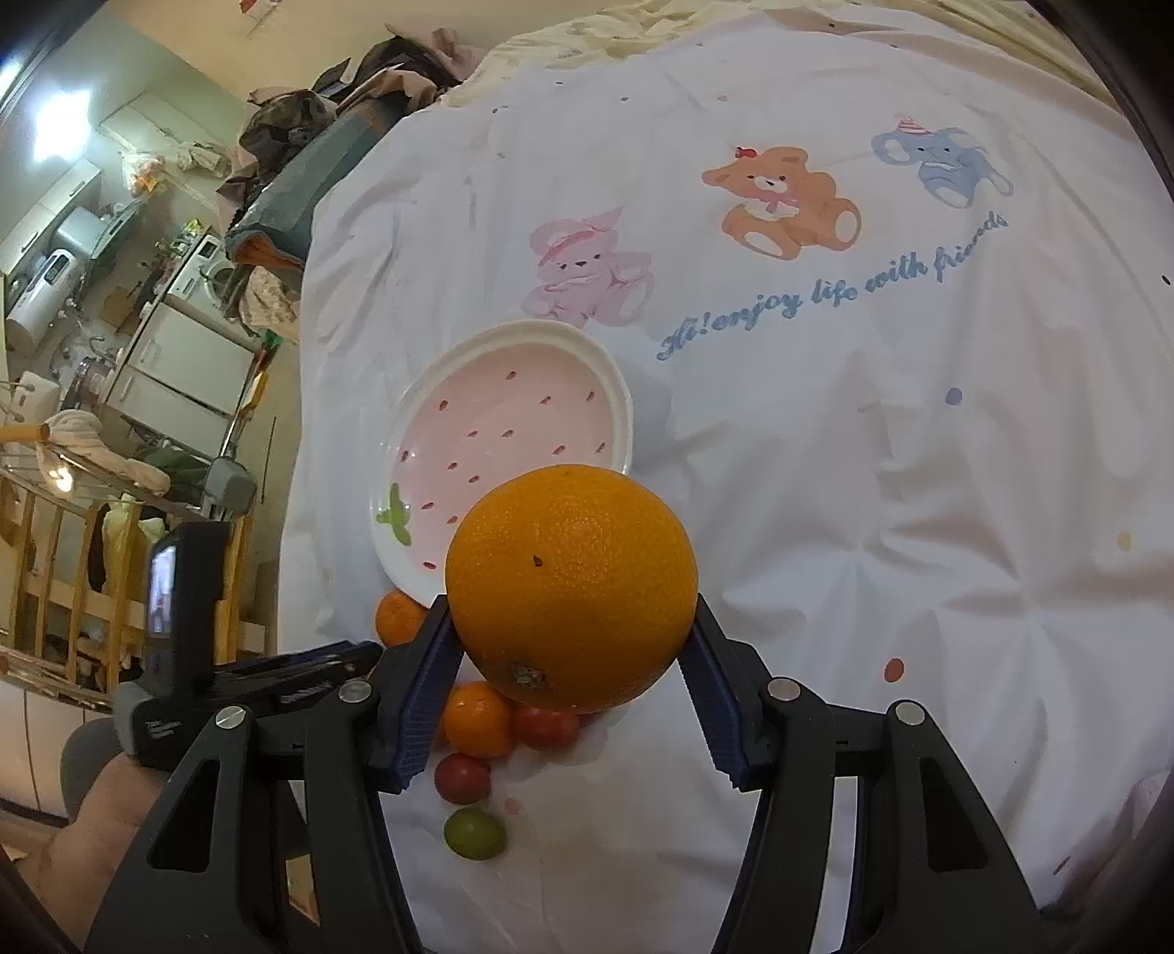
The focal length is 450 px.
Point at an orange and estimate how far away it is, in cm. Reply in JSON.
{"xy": [572, 568], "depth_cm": 9.6}
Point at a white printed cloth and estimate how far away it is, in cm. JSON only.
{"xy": [866, 260], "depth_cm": 21.0}
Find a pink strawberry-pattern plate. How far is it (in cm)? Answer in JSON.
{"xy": [527, 395], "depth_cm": 30.9}
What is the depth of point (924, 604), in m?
0.145
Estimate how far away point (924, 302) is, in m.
0.184
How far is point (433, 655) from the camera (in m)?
0.090
